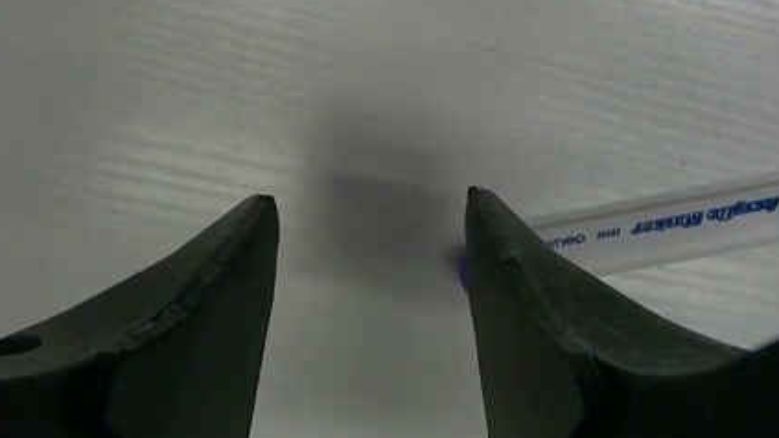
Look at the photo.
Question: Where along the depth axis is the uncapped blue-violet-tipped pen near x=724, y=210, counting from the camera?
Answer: Approximately 16.8 centimetres.

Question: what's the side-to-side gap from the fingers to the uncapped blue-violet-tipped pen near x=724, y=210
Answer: Right 8.2 centimetres.

